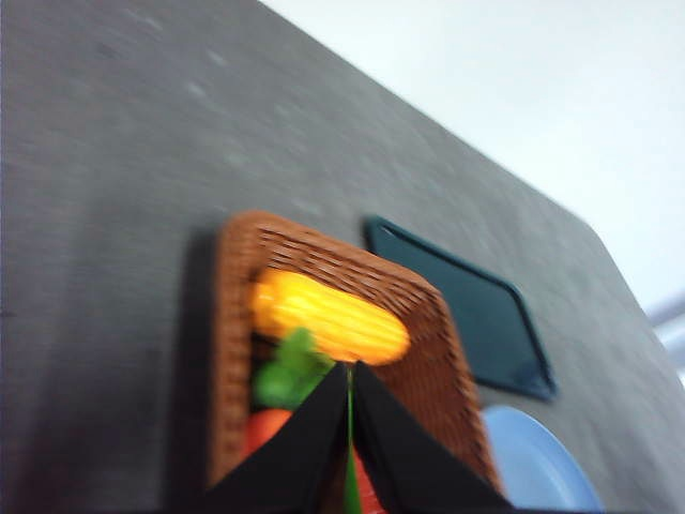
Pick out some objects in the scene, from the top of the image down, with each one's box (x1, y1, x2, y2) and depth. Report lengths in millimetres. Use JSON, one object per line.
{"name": "brown basket", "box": [208, 211, 499, 488], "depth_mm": 358}
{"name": "dark green tray", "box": [365, 216, 557, 399], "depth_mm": 541}
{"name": "yellow toy corn", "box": [250, 269, 410, 365], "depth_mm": 308}
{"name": "green toy vegetable", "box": [254, 328, 333, 410], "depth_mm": 257}
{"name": "light blue plate", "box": [484, 406, 604, 512], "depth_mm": 454}

